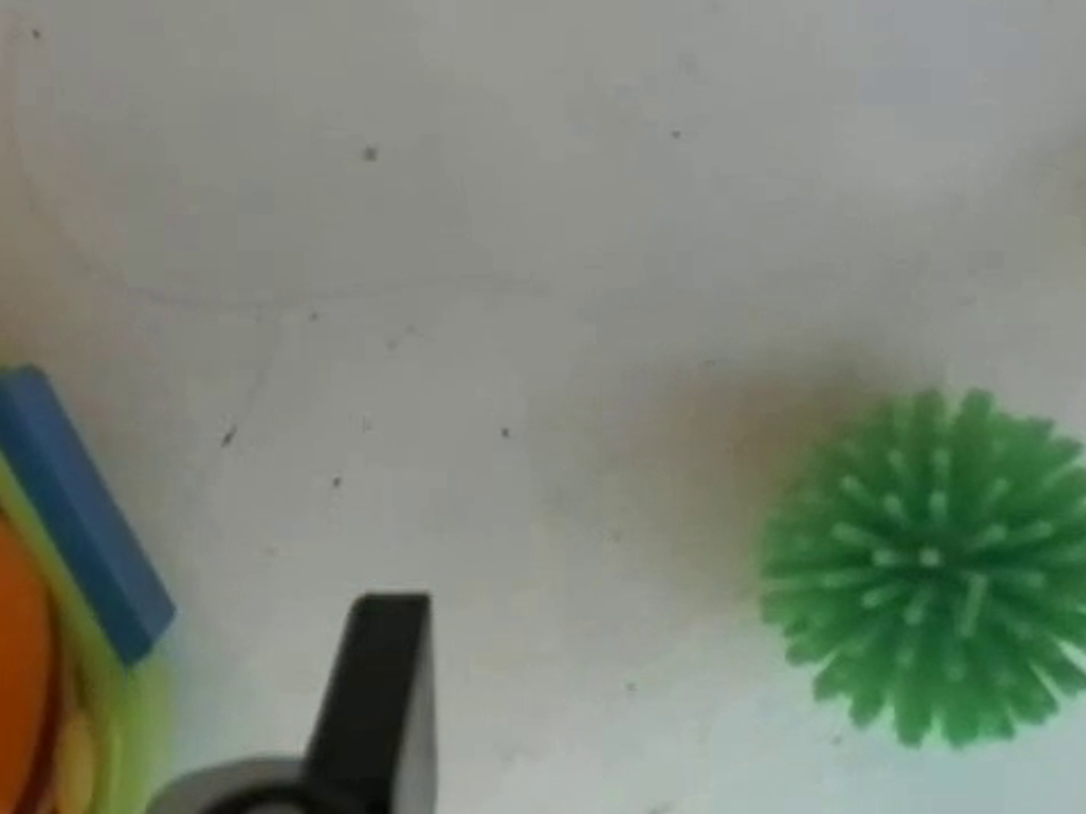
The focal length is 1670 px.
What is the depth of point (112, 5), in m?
0.185
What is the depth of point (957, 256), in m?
0.195
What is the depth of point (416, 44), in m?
0.188
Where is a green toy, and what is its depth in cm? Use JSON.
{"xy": [945, 559], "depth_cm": 17.4}
